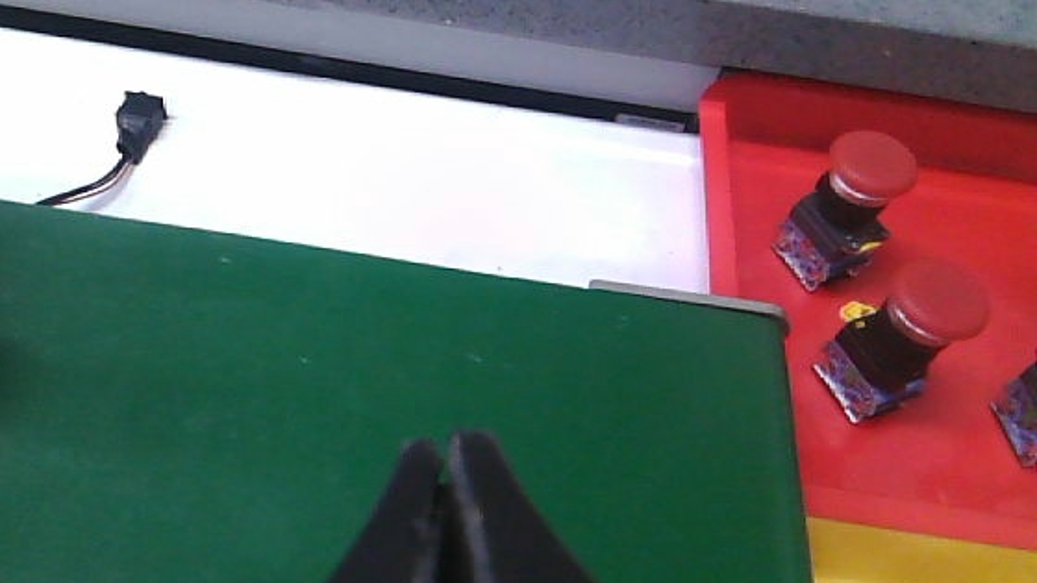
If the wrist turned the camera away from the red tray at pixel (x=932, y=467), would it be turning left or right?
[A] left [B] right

[A]

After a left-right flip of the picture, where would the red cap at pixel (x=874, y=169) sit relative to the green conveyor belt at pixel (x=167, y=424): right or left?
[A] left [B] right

[A]

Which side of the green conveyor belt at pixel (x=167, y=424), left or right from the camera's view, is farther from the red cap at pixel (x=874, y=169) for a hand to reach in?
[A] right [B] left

[B]

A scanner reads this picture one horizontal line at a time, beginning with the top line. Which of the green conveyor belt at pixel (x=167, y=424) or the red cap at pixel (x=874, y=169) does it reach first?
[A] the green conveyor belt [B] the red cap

[B]

